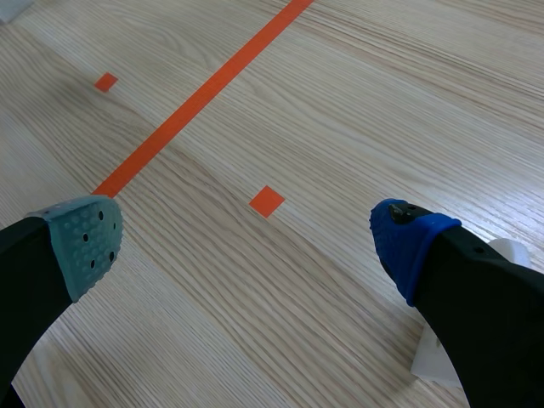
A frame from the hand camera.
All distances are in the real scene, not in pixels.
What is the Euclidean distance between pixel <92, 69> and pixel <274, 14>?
roughly 19.7 centimetres
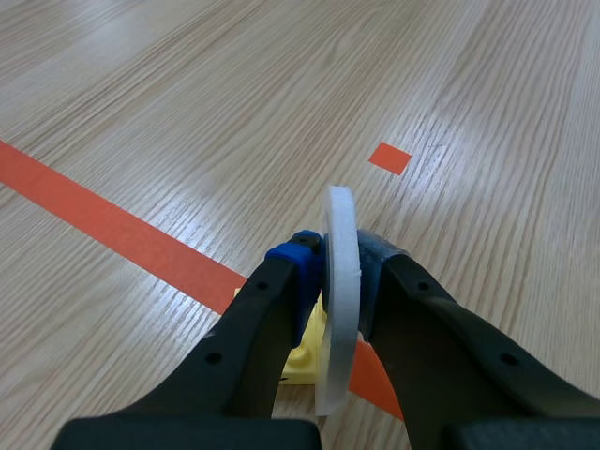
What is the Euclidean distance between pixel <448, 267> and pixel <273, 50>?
roughly 19.6 centimetres
